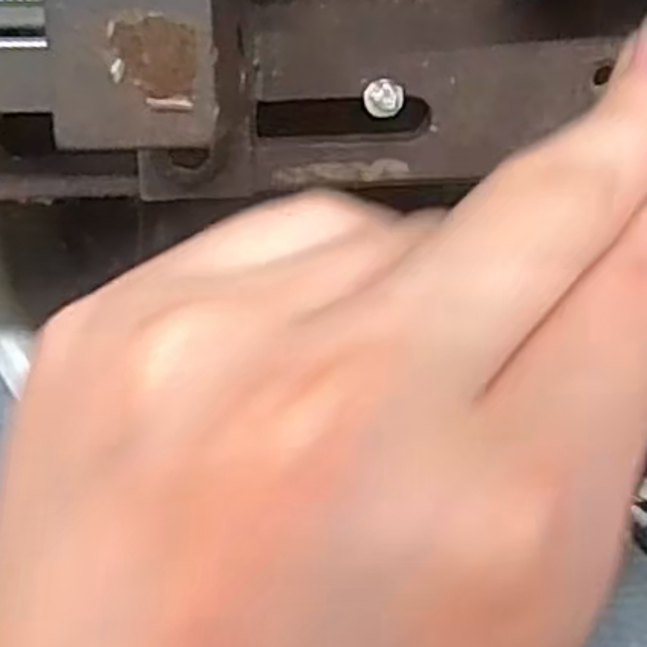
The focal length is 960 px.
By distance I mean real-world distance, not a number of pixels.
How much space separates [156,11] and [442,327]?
5.3 cm

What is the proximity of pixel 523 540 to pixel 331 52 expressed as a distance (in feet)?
0.41

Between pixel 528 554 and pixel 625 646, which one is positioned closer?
pixel 528 554

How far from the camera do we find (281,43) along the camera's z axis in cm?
18.4

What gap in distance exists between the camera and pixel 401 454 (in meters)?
0.09

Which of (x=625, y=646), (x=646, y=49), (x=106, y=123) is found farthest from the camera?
(x=625, y=646)

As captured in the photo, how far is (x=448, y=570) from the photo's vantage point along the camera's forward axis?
85 mm

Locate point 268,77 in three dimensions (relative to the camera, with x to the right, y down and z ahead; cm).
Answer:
(-1.1, -4.8, 18.6)

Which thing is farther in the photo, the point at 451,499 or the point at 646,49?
the point at 646,49

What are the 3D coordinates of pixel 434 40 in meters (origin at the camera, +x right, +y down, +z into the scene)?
(0.022, -0.056, 0.183)

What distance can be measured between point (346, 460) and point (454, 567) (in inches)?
0.52

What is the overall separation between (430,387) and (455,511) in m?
0.01

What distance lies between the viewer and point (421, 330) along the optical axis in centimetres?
9.7

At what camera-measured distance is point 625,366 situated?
10.7 centimetres

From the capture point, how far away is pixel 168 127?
0.397 ft

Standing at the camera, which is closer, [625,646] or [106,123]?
[106,123]

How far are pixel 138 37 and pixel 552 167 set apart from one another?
5.3cm

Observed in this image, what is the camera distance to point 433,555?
8.5 centimetres

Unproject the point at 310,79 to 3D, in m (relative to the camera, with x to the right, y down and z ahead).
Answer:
(-0.003, -0.048, 0.186)

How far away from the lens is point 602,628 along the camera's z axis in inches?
14.43

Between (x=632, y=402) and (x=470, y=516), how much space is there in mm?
30

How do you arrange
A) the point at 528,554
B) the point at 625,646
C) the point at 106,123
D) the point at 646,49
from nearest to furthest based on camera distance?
the point at 528,554
the point at 106,123
the point at 646,49
the point at 625,646

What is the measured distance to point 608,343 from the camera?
10.6 cm
